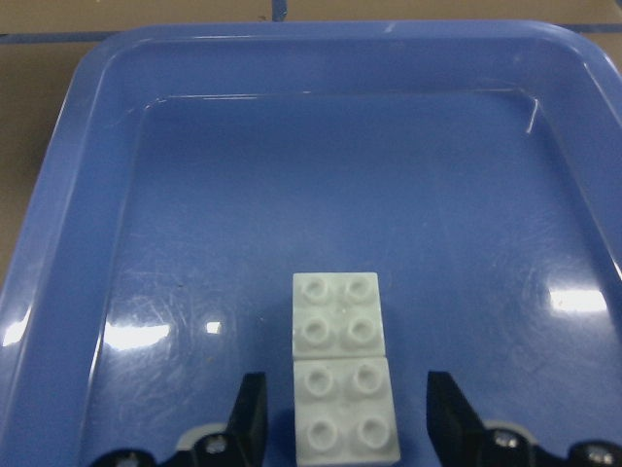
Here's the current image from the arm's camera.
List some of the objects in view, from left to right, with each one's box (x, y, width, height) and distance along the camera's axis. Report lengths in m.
blue plastic tray: [0, 22, 622, 445], 0.219 m
white toy brick: [293, 272, 92, 88], 0.164 m
white toy brick: [294, 357, 106, 110], 0.147 m

